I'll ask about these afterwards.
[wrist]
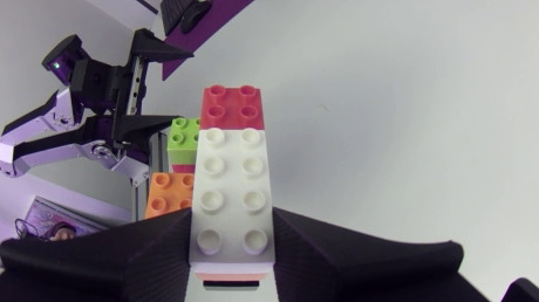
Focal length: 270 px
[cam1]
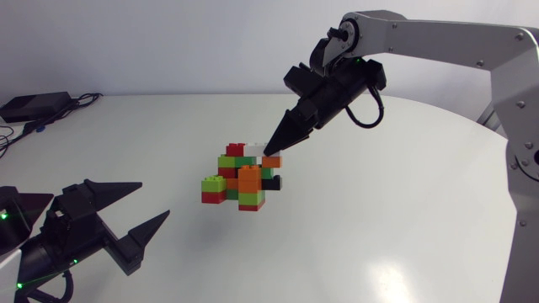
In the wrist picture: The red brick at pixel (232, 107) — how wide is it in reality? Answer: About 3 centimetres
